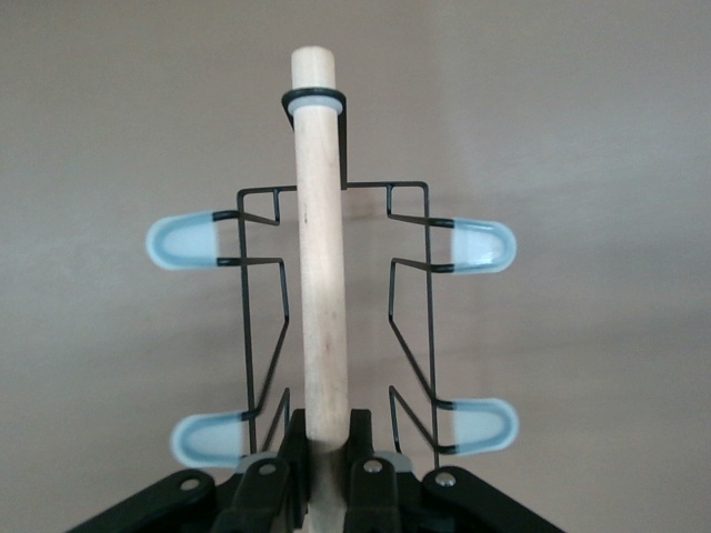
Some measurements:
Query: the rod located at column 320, row 244 or the spot at column 203, row 137 nearer to camera
Tell me briefly.
Result: Closer: the rod located at column 320, row 244
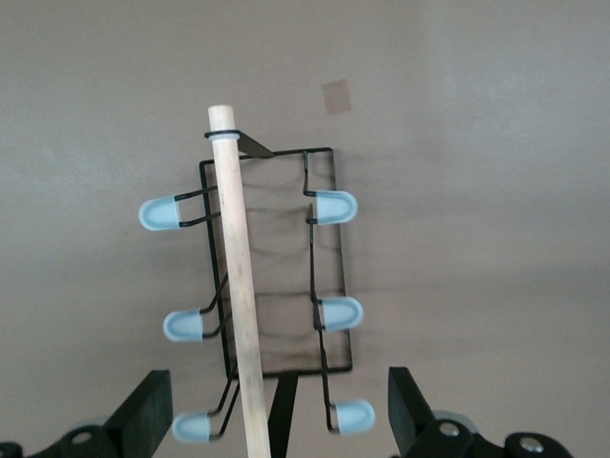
Query: the rod located at column 241, row 288 or the black cup holder located at column 273, row 278 nearer to camera
Tell me briefly.
Result: Closer: the rod
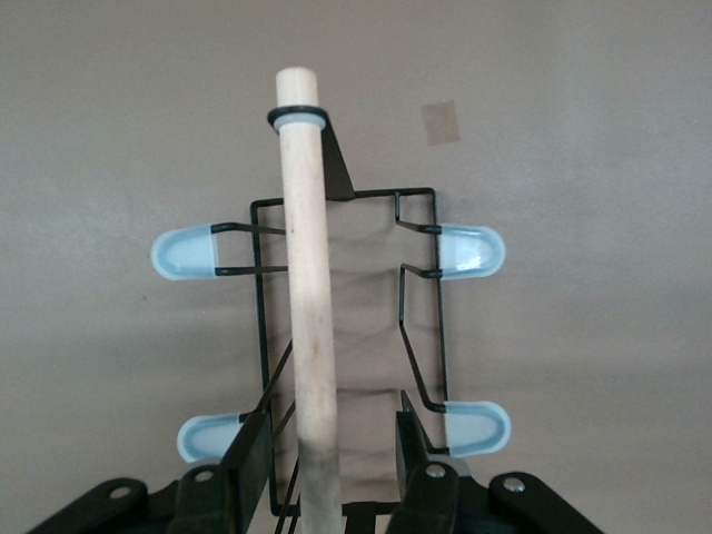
Query: the spot at column 329, row 196 or the rod located at column 309, row 277 nearer to camera
Tell me briefly.
Result: Closer: the rod located at column 309, row 277
